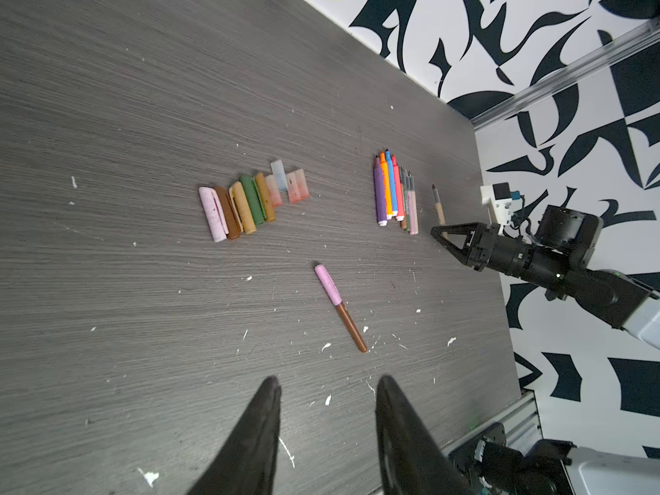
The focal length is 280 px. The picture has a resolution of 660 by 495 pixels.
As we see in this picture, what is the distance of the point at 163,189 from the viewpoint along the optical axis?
0.282 metres

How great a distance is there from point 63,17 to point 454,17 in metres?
0.640

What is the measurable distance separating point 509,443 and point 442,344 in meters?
0.288

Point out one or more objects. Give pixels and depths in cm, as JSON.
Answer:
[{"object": "lilac cap", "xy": [327, 284], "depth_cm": 37.7}, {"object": "pen caps", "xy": [253, 200], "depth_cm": 33.0}]

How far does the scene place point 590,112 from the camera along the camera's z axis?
67.4 cm

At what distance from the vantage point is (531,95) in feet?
2.488

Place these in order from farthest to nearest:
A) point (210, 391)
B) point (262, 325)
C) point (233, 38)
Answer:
point (233, 38)
point (262, 325)
point (210, 391)

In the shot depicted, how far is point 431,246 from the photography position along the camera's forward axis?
22.51 inches

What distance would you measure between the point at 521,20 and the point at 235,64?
613mm

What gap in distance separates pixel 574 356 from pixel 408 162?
59.5 cm

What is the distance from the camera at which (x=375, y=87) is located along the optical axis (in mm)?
552

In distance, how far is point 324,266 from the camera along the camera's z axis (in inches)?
15.44

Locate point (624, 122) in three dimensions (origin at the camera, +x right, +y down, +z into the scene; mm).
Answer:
(673, -267, 627)

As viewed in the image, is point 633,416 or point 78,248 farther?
point 633,416

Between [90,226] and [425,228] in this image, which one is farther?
[425,228]

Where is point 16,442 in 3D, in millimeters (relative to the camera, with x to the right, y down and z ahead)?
(-223, 129, 200)

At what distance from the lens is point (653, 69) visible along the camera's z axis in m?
0.594

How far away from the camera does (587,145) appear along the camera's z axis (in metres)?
0.676
